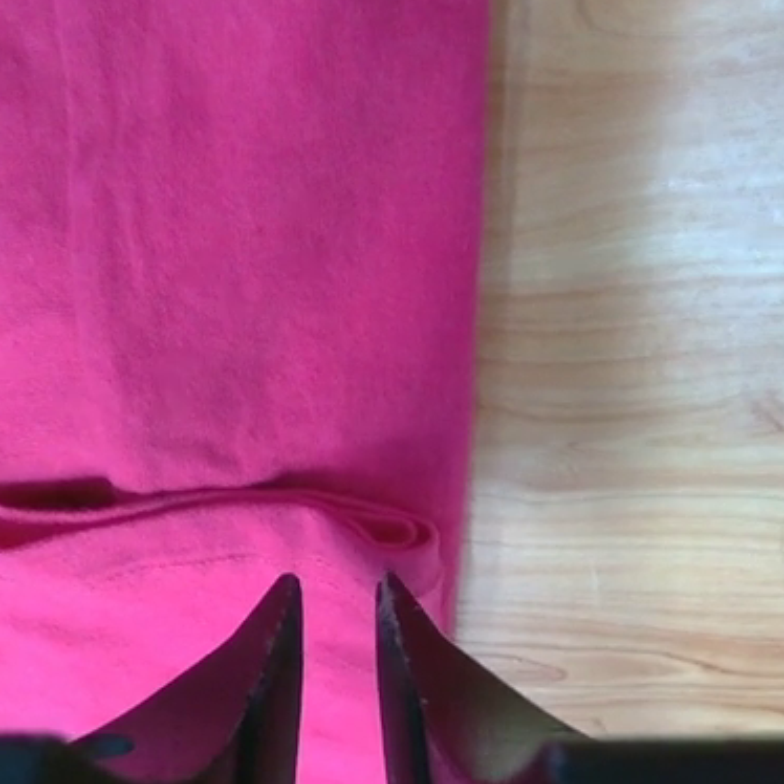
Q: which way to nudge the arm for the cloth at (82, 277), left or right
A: Left
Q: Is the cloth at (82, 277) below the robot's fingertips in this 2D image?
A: No
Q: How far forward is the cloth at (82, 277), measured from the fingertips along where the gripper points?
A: Around 3.8 centimeters
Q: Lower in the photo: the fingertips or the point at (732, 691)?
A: The point at (732, 691)
